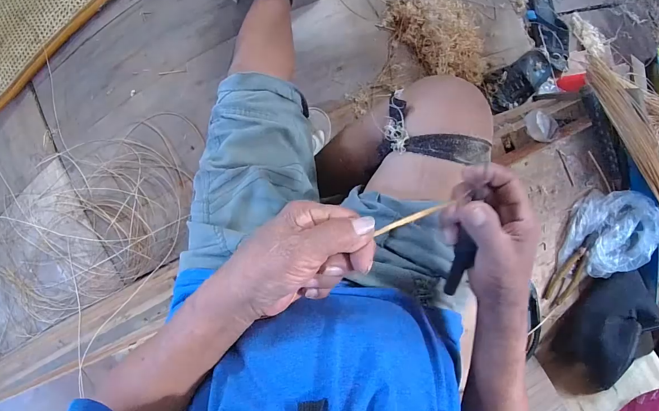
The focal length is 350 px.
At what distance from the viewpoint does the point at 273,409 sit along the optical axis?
21.3 centimetres

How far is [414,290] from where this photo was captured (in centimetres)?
34.6

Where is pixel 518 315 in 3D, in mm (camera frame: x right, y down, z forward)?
(164, 87, 251)

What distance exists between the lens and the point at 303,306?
27.9cm

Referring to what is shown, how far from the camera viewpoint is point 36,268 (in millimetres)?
727

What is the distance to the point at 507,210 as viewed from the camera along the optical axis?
24.2 centimetres

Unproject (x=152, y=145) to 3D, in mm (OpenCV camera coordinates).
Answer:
(-393, -146, 701)

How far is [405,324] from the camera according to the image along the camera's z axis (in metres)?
0.295

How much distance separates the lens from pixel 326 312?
277 mm

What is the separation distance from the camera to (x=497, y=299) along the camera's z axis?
0.808 ft

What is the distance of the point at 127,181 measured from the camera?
2.309ft

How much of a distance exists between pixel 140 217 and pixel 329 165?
1.635ft

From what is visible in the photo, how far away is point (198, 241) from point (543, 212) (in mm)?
517

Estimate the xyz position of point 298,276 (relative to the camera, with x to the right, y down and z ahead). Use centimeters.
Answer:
(-2.0, 4.7, 22.4)
